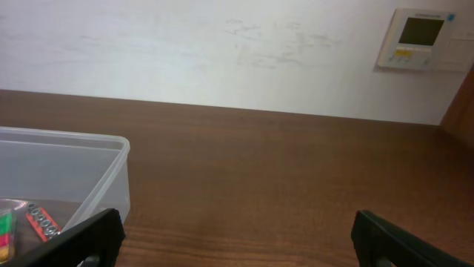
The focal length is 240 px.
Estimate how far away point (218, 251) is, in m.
0.271
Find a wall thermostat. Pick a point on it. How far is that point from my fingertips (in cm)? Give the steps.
Where the fingertips would meet: at (234, 221), depth ≈ 9.5 cm
Wall thermostat: at (417, 38), depth ≈ 53.8 cm
Ahead = object depth - fingertip depth = 53.8 - 9.5 = 44.3 cm
Right of the fingertips ≈ 41.3 cm
Down from the fingertips ≈ -24.8 cm
Straight-line distance = sqrt(ahead^2 + right^2 + down^2) = sqrt(44.3^2 + 41.3^2 + (-24.8)^2) = 65.4 cm
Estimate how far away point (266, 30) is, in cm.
54.1
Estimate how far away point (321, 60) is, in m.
0.572
